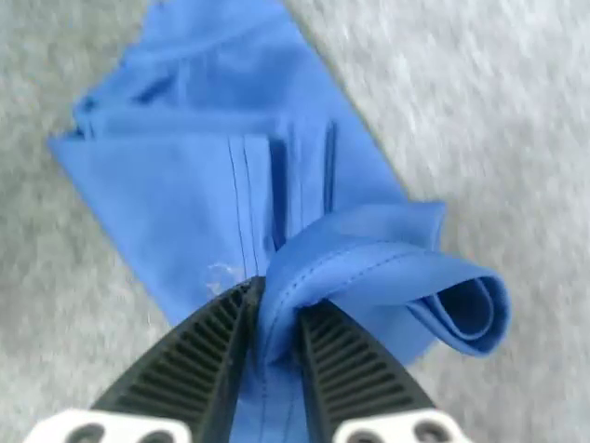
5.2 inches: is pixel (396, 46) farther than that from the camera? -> Yes.
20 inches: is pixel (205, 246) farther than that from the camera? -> No.
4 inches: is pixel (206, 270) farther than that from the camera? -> Yes.
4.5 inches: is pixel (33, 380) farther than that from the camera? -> Yes.
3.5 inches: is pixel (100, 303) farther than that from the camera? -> Yes.
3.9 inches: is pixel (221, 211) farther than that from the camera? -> Yes.
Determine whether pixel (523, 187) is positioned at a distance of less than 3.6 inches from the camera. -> No.
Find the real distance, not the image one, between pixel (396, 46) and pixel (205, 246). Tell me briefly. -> About 5.2 inches apart.
